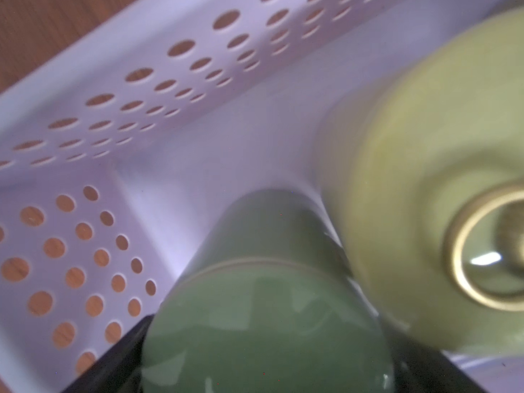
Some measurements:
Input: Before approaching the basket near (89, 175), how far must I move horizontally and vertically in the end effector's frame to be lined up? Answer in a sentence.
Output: It's 4.2 inches to the left and 1.1 inches up.
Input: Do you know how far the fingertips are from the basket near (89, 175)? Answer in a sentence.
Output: The basket lies roughly 5.0 inches from the fingertips.
